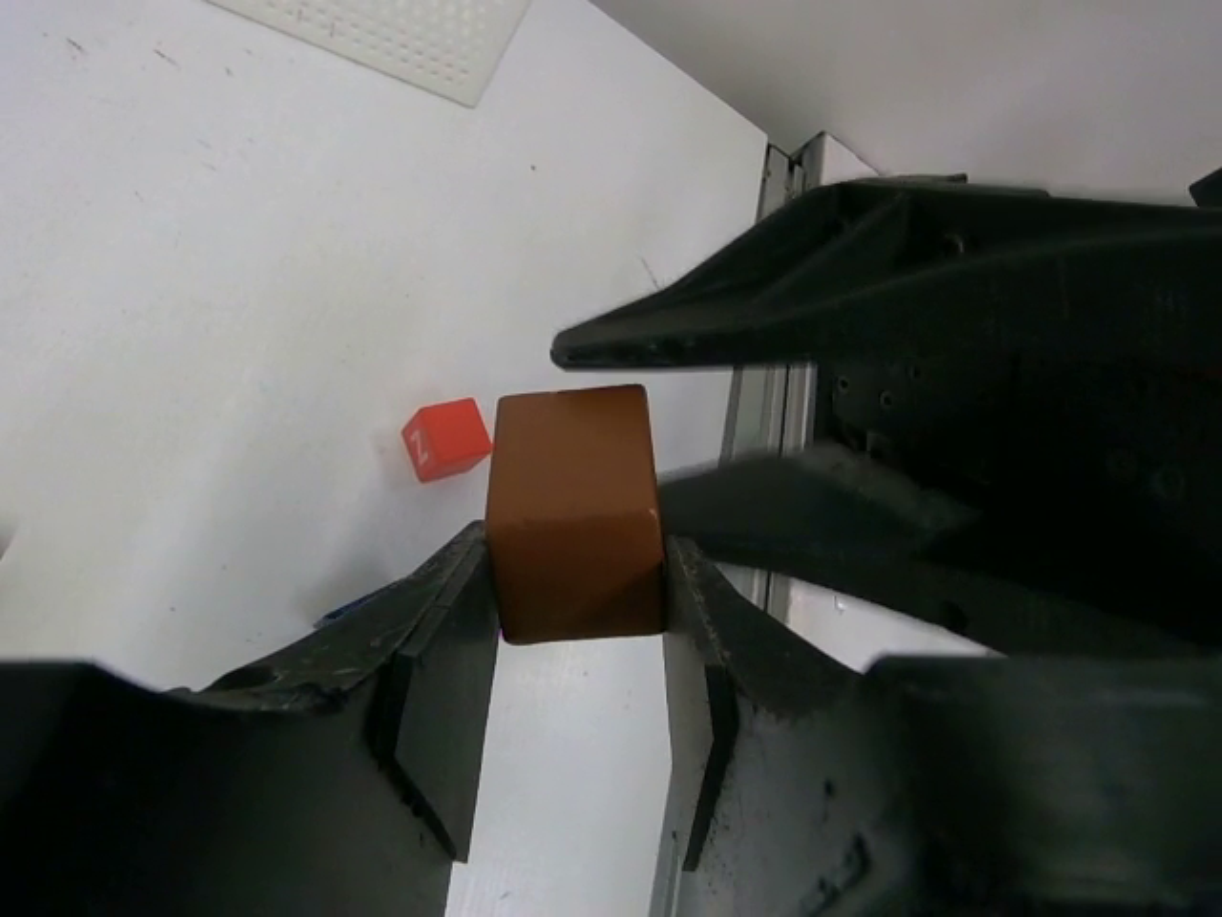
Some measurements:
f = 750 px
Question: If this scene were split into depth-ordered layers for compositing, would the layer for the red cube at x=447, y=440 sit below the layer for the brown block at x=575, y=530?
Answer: yes

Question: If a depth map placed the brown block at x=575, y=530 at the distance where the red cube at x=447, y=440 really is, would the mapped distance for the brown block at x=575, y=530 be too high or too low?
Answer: too high

